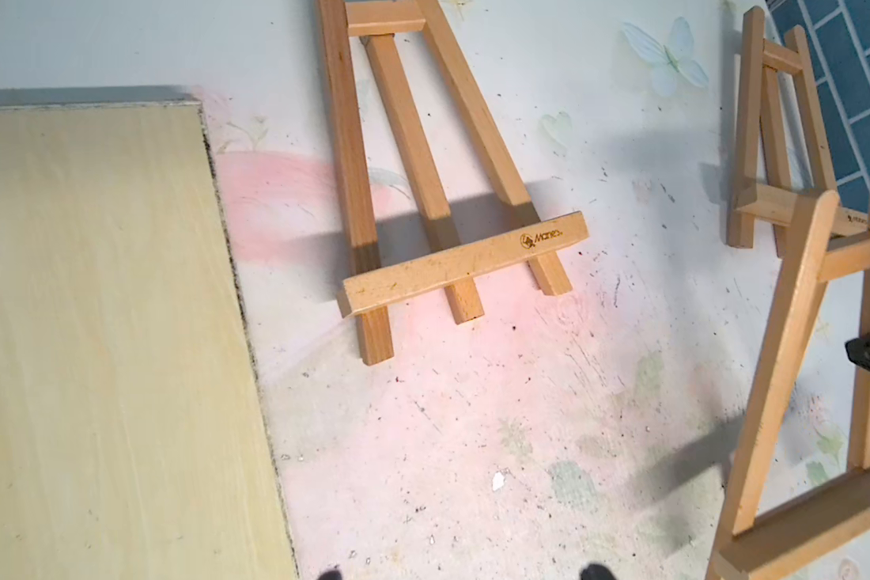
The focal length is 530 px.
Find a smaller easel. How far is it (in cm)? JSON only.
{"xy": [378, 286], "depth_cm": 33.2}
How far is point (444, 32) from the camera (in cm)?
41.7
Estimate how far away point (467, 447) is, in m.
0.378
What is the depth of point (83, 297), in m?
0.291
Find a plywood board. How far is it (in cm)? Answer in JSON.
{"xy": [3, 527], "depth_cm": 25.6}
